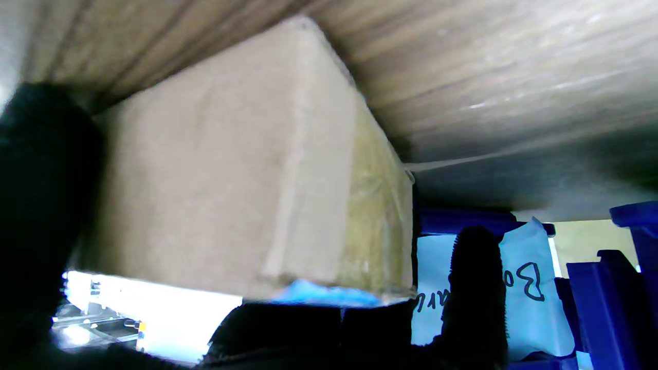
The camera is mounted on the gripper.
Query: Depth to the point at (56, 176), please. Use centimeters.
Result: 6.0 cm
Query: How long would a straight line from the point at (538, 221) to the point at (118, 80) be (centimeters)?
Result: 26.4 cm
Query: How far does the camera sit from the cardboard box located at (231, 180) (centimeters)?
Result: 4.7 cm
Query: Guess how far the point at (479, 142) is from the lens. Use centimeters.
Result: 9.2 cm
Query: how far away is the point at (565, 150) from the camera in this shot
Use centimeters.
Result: 9.6 cm
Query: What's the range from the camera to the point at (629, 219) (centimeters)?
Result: 13.8 cm
